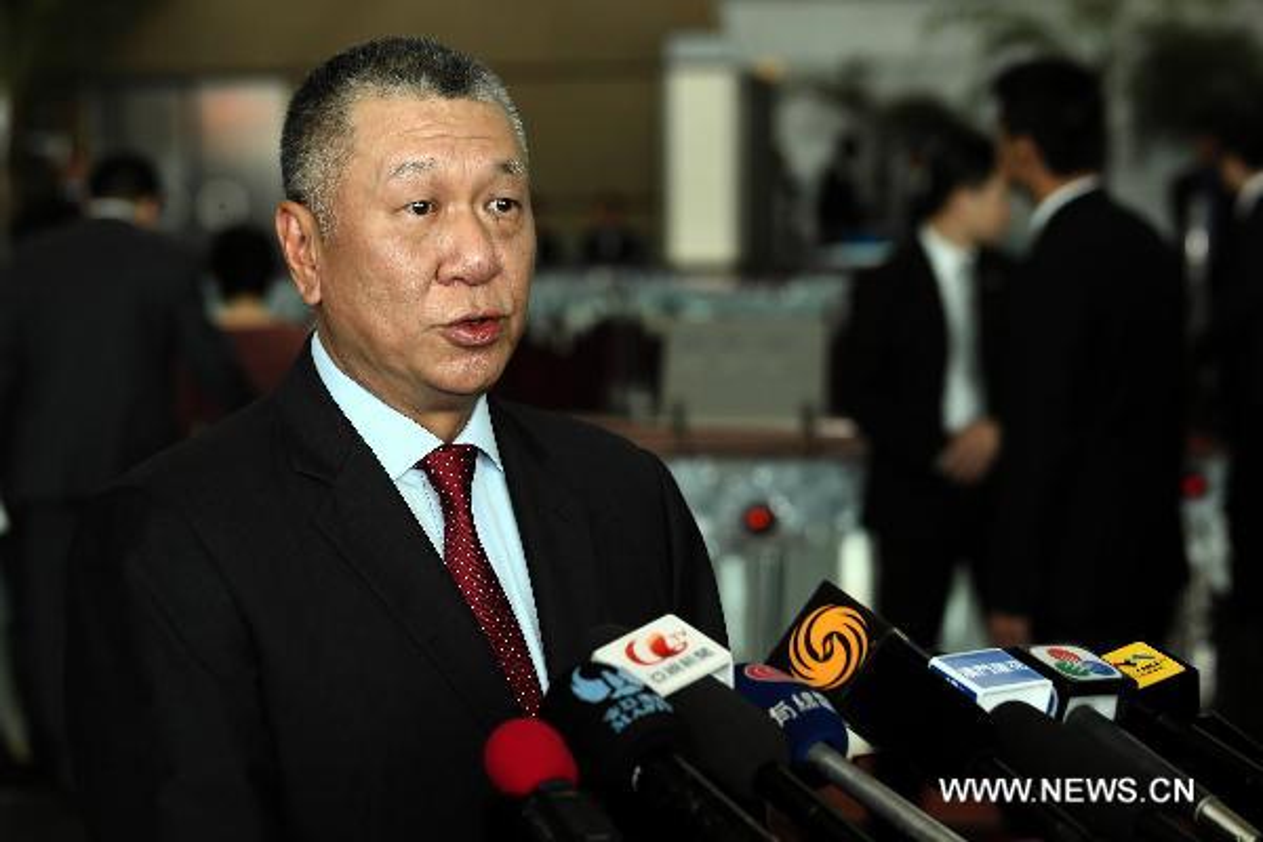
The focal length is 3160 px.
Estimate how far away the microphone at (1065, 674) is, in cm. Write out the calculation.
Opposite edges: (1009, 649), (1117, 718)
Actual size parallel to the image plane ≈ 7.7 cm
Apparent size = √((1117 - 1009)² + (718 - 649)²) = 128 px
Depth = focal length · actual size / apparent size = 3160 · 7.7 / 128 = 190.1 cm
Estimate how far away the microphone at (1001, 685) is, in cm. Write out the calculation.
Opposite edges: (952, 653), (1053, 715)
Actual size parallel to the image plane ≈ 7.0 cm
Apparent size = √((1053 - 952)² + (715 - 653)²) = 119 px
Depth = focal length · actual size / apparent size = 3160 · 7.0 / 119 = 185.9 cm
